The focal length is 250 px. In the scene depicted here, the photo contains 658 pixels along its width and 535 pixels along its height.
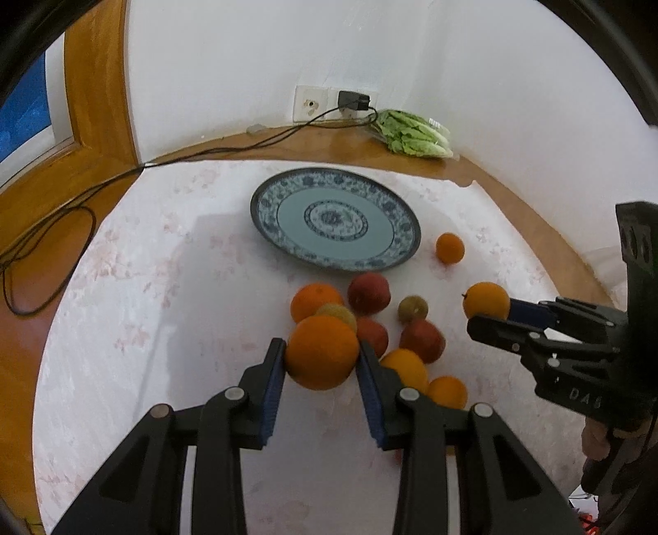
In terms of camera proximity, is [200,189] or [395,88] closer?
[200,189]

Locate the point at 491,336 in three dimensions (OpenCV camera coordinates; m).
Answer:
(0.109, 0.035, 0.129)

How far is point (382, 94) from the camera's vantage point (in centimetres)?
55.4

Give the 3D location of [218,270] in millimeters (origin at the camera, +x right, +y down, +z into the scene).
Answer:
(-84, -9, 199)

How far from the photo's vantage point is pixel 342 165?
0.373 meters

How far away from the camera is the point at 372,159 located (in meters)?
0.408

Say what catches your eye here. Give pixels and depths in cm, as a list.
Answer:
- large orange (322,364): 10.1 cm
- lone orange (449,247): 23.5 cm
- blue patterned plate (263,206): 24.4 cm

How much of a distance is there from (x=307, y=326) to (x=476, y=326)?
4.39 inches

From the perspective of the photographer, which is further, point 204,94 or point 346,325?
point 204,94

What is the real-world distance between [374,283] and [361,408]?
0.087 metres

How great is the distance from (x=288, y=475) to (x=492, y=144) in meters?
0.788

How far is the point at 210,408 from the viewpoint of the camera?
0.068 metres

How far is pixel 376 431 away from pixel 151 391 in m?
0.144

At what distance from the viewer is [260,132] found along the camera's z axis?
16.83 inches

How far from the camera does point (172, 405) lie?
127mm

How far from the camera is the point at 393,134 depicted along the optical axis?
460mm

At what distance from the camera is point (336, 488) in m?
0.112

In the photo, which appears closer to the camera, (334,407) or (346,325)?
(346,325)
